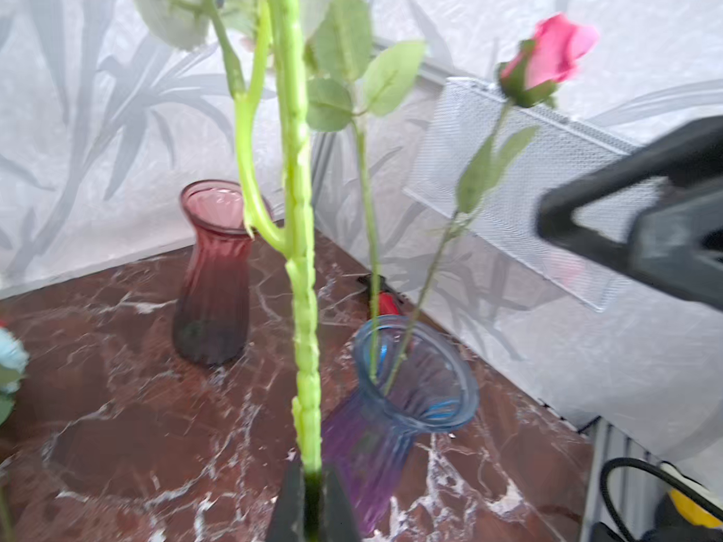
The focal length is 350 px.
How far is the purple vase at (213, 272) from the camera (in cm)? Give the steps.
Real span ≈ 22.1 cm
Edge pixels: (208, 364), (219, 180)
Span in the image = √((219 - 208)² + (364 - 180)²) = 184 px
Distance from the camera = focal length · real span / span in the image = 350 · 22.1 / 184 = 42.0 cm
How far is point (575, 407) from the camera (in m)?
0.648
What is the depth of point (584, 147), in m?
0.508
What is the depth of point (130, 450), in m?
0.380
